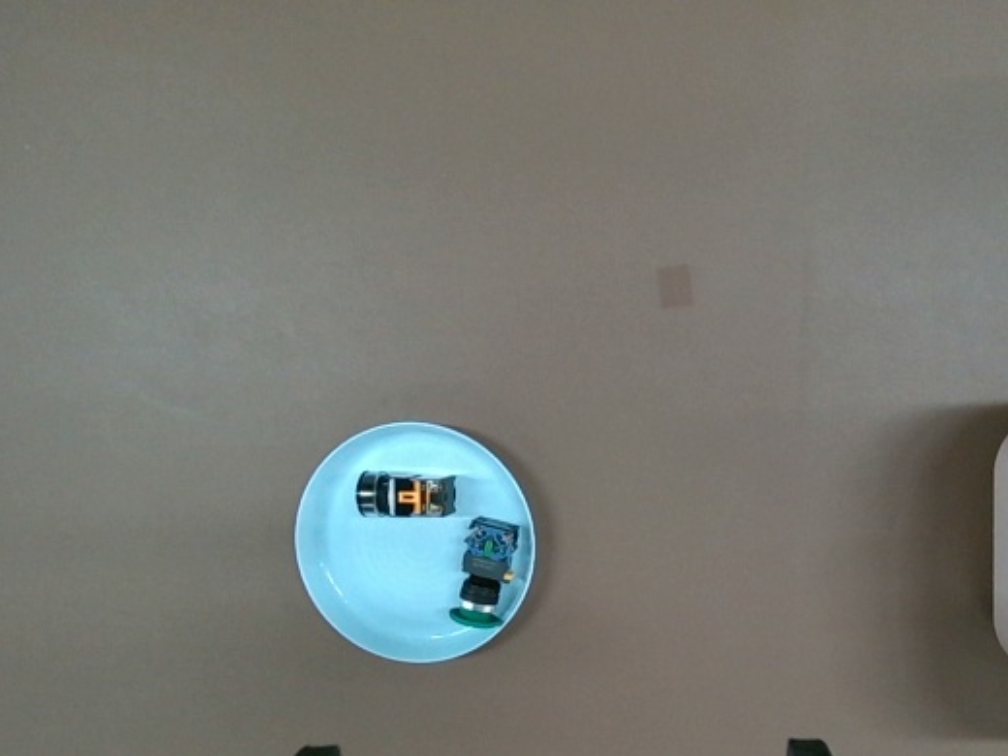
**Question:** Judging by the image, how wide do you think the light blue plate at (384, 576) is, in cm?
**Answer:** 18.6 cm

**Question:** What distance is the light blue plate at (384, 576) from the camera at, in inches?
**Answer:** 23.3 in

